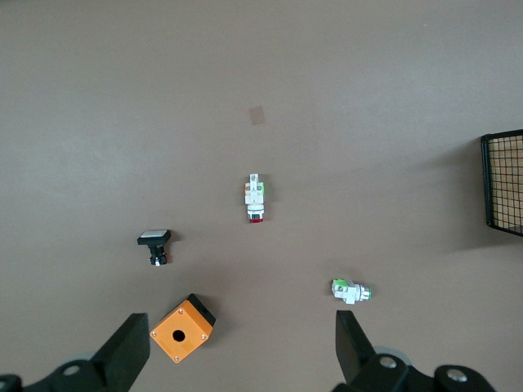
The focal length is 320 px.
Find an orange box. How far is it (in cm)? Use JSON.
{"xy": [184, 330], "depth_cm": 52.7}
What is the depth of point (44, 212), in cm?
58.7
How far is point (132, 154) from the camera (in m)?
0.564
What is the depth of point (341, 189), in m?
0.548
